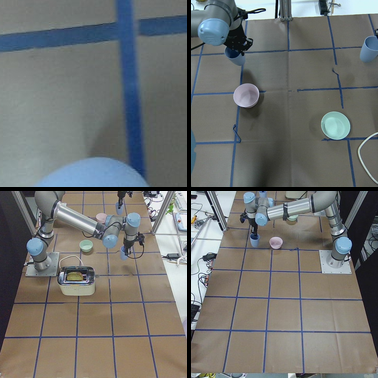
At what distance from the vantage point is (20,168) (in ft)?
0.922

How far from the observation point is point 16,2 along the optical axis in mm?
277

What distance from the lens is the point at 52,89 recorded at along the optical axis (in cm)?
27.6

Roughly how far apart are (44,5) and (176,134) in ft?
0.360

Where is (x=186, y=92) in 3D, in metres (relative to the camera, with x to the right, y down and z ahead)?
(0.055, -0.001, 0.262)

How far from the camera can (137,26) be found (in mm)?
265

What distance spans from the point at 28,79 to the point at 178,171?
107 millimetres

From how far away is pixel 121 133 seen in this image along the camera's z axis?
0.270 metres

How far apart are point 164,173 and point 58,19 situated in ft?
0.367

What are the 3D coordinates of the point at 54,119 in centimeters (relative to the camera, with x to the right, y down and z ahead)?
(-2.4, 1.6, 27.6)

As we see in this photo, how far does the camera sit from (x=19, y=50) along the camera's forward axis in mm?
278

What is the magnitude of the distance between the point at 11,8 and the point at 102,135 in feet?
0.304

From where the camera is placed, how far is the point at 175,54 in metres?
0.262

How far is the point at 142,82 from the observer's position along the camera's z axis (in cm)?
26.6

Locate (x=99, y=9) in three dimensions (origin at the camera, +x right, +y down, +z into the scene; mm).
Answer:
(4, -49, 269)

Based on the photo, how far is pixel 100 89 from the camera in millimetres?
271
